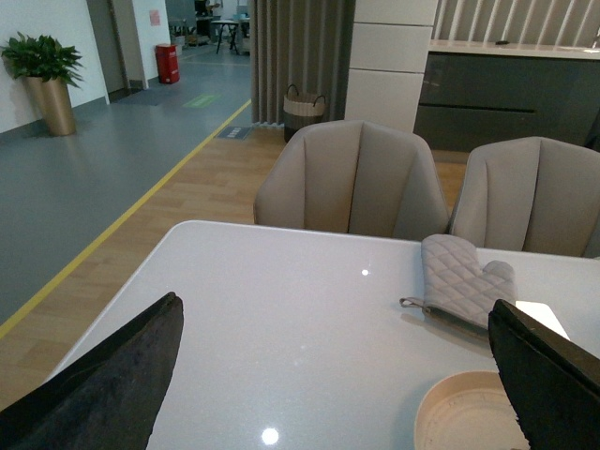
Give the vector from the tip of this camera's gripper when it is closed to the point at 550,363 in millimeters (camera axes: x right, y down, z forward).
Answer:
(43, 6, -25)

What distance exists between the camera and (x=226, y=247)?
29.50 inches

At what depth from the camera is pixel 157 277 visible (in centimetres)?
65.6

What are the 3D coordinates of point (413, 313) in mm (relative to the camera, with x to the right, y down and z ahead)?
(179, 131, 585)

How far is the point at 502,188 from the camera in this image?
841 mm

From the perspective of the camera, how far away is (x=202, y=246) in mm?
752

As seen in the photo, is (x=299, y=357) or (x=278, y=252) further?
(x=278, y=252)

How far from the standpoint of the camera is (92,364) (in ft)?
0.230

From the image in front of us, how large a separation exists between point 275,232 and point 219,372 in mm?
384

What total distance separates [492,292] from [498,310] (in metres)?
0.562

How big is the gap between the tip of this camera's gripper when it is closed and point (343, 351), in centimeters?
44.6

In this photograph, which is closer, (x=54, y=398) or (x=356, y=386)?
(x=54, y=398)

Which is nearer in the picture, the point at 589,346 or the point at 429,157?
the point at 589,346

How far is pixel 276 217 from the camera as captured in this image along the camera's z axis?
0.873 m

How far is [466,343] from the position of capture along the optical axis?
531 millimetres

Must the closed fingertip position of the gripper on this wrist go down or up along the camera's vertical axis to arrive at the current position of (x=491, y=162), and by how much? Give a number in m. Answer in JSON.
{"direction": "up", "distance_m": 0.173}

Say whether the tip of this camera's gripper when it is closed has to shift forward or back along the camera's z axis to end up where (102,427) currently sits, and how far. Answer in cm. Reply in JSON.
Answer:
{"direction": "back", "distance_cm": 3.5}

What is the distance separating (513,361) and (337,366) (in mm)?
435

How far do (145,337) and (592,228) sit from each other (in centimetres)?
102.3

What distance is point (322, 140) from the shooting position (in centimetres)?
85.2

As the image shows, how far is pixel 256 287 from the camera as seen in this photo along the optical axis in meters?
0.641

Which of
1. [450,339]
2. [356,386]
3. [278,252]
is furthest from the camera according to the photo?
[278,252]

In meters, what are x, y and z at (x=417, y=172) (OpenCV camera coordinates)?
(0.266, -0.129, 0.843)

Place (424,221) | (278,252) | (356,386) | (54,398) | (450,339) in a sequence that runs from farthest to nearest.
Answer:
(424,221)
(278,252)
(450,339)
(356,386)
(54,398)

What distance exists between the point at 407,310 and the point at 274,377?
0.240 metres

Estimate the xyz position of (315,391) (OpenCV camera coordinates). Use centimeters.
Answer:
(1.9, 19.9, 46.1)

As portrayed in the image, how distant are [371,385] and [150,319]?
44.0 cm
